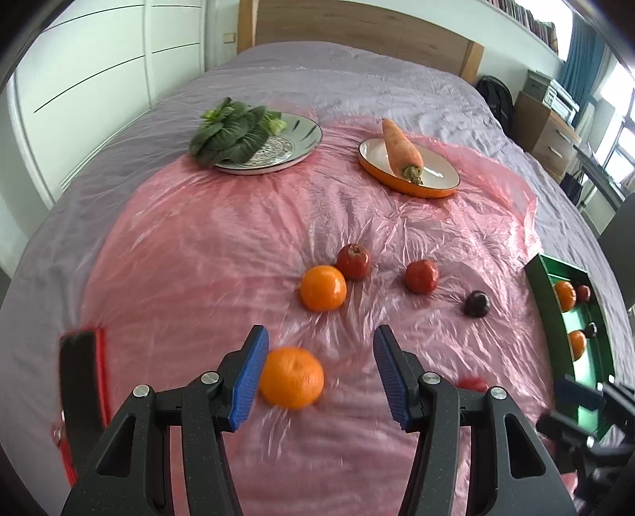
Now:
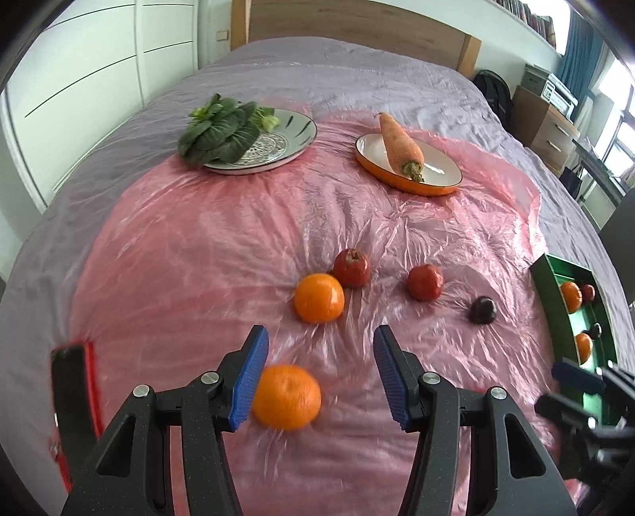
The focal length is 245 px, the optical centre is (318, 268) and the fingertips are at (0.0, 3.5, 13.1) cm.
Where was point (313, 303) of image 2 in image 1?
[318, 292]
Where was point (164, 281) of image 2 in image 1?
[178, 270]
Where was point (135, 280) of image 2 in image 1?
[149, 269]
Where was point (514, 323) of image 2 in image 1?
[508, 317]
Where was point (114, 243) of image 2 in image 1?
[129, 235]
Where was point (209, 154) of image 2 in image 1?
[220, 155]
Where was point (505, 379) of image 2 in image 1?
[498, 369]
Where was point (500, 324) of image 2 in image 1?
[494, 318]
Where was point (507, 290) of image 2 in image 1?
[501, 286]
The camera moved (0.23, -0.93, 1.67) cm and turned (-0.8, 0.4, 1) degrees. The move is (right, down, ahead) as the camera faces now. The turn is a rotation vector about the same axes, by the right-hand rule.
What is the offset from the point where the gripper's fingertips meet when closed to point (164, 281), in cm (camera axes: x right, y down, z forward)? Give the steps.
Match in image 1: (178, 270)
Lens distortion: too large to triangulate
Estimated depth ≈ 17.0 cm
Right of the camera ≈ -12.4 cm
Down from the camera ≈ 1.1 cm
From the fingertips = (right, down, depth) − fingertips = (-12.4, 1.1, 17.0) − (0.0, 3.5, 13.1) = (-12.4, -2.4, 3.9) cm
Would closing now pinch that exact spot? no
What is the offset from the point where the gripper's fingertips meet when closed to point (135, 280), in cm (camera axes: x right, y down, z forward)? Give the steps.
Match in image 1: (149, 269)
Lens distortion: too large to triangulate
Estimated depth ≈ 16.4 cm
Right of the camera ≈ -15.5 cm
Down from the camera ≈ 1.1 cm
From the fingertips = (right, down, depth) − fingertips = (-15.5, 1.1, 16.4) − (0.0, 3.5, 13.1) = (-15.5, -2.4, 3.3) cm
Would closing now pinch that exact spot? no
